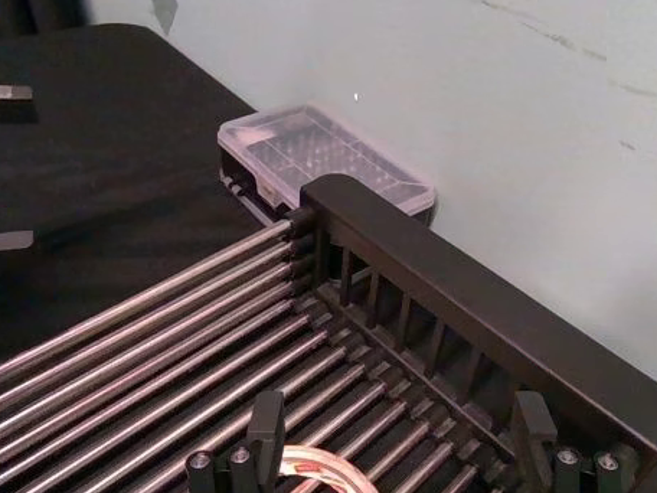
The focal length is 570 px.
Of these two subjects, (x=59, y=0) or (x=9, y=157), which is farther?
(x=59, y=0)

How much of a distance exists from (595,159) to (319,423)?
0.20 metres

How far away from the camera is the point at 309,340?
0.33 m

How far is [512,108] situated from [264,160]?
0.595ft

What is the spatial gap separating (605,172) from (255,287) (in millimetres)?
199

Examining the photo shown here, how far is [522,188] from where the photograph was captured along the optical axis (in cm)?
33.2

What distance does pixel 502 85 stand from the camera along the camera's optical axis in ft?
1.03

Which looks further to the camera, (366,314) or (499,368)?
(366,314)

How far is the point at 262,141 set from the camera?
16.96 inches

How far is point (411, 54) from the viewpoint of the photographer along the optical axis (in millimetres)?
367

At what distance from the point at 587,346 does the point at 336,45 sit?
29.4 centimetres

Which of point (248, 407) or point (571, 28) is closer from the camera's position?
point (571, 28)

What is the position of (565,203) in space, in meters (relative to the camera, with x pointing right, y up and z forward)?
(0.134, 0.024, 0.310)

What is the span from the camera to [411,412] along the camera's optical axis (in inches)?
11.95

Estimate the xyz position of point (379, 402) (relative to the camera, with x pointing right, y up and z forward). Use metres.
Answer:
(0.029, -0.086, 0.313)

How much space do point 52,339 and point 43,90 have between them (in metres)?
0.43

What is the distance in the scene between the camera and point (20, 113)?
284mm

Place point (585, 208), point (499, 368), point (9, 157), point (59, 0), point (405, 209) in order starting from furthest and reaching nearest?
point (59, 0) → point (9, 157) → point (405, 209) → point (585, 208) → point (499, 368)

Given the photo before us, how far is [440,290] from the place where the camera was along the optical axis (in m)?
0.26

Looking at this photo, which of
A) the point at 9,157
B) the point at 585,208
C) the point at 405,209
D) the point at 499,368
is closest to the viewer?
the point at 499,368

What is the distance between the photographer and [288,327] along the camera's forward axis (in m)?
0.34

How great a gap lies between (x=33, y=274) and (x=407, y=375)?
0.26 metres

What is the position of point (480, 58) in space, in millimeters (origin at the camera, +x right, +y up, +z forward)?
(88, 109, 321)
